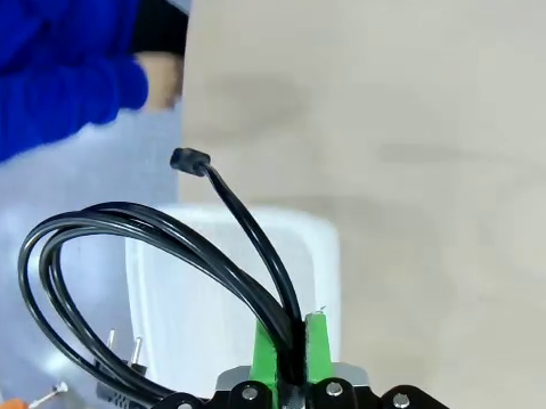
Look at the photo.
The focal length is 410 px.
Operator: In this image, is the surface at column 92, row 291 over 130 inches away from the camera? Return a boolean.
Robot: False
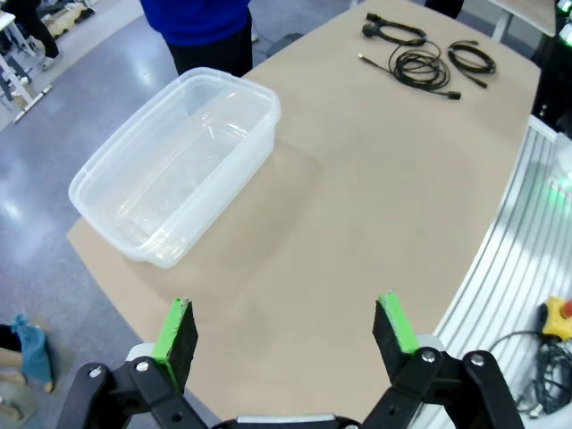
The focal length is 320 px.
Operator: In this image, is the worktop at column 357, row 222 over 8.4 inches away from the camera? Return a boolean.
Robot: True
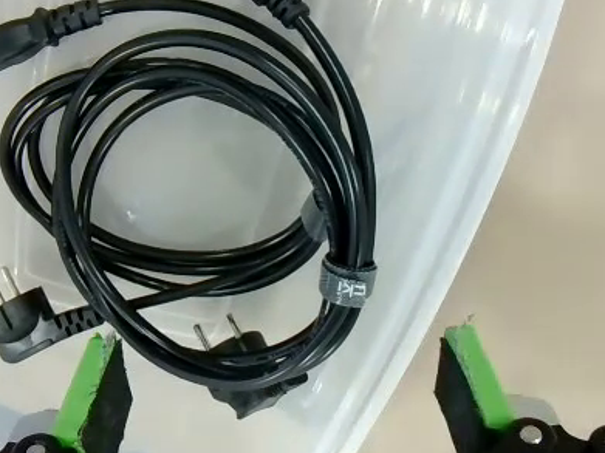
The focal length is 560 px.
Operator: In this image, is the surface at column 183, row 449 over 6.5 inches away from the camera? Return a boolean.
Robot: True
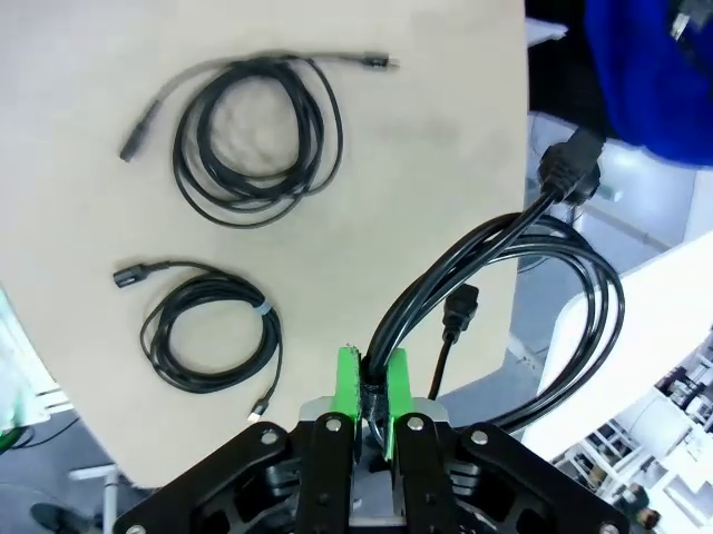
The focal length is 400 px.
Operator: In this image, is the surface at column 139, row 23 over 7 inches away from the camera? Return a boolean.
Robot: True
